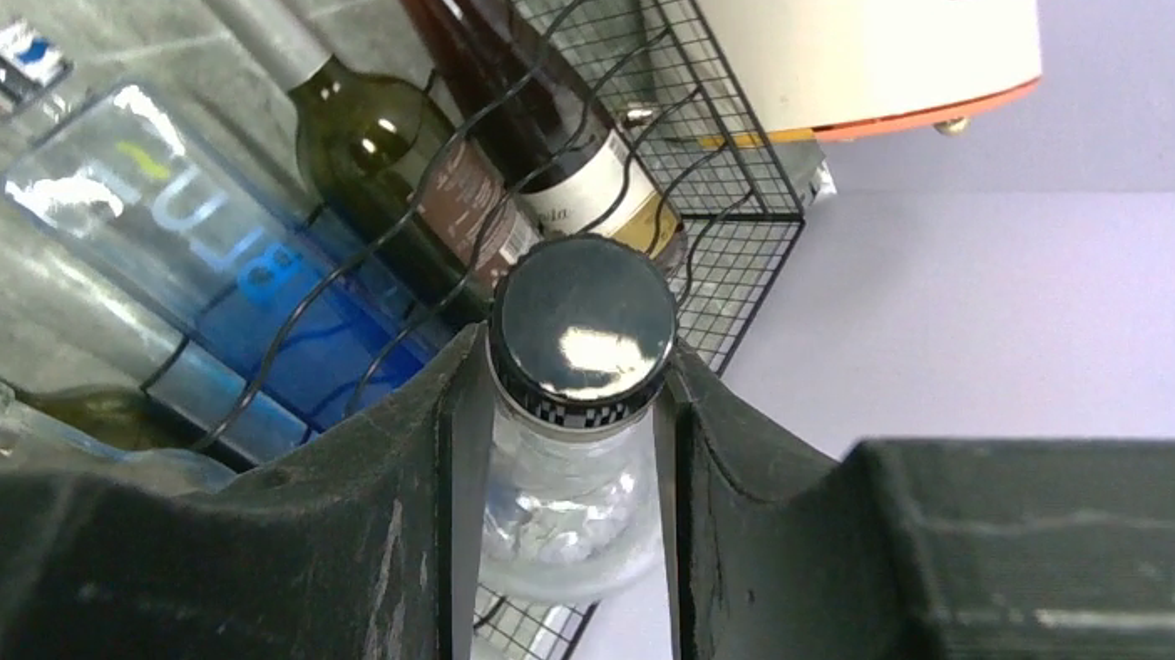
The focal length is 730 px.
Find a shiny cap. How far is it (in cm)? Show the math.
Position in the image: (583, 322)
Edges: (551, 425), (610, 240)
Span in pixels = sqrt((610 - 551)**2 + (425 - 240)**2) = 194 px
Physical span ~ 2.9 cm
Distance from the camera = focal length * physical span / span in pixels = 730 * 2.9 / 194 = 10.9 cm
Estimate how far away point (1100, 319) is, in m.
0.536
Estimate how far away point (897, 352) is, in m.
0.603
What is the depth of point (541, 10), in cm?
48.4
